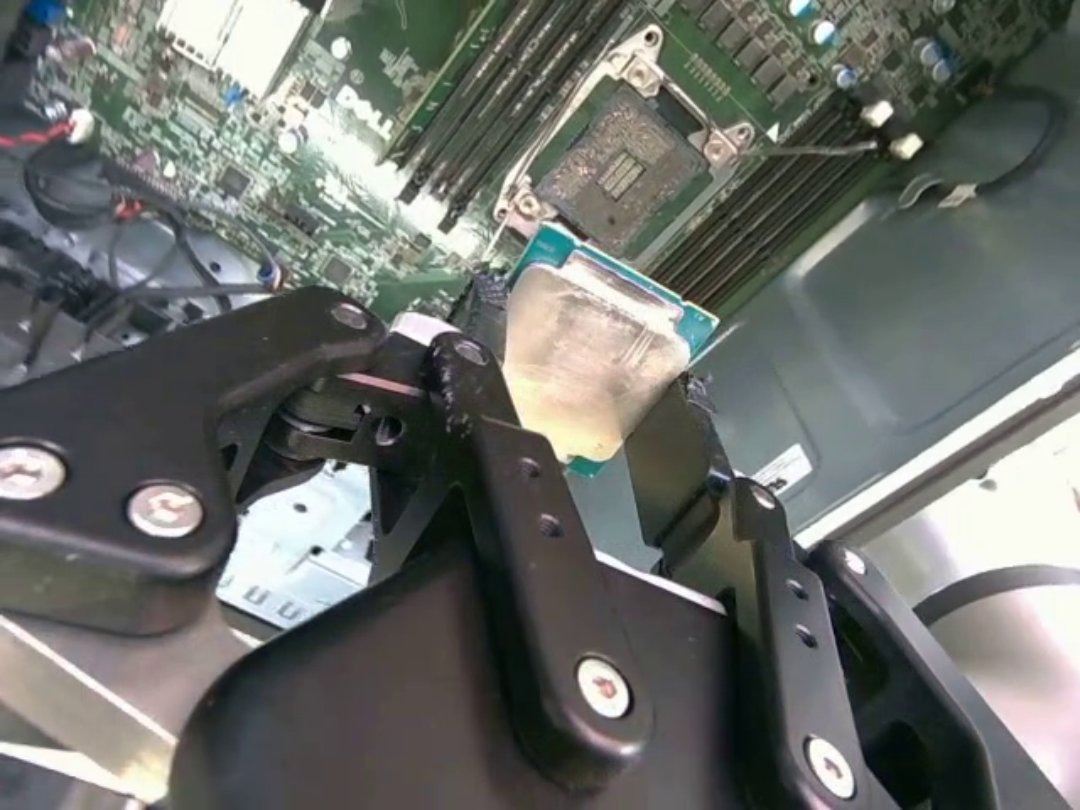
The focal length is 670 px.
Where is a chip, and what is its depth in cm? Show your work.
Location: (631, 161)
Endpoints: (578, 136), (662, 210)
Size in the image = √((662 - 578)² + (210 - 136)²) = 112 px
Actual size ≈ 4.9 cm
Distance = focal length × actual size / size in the image = 670 × 4.9 / 112 = 29.3 cm
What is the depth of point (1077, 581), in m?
0.324
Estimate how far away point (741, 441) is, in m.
0.278
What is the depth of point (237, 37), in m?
0.258
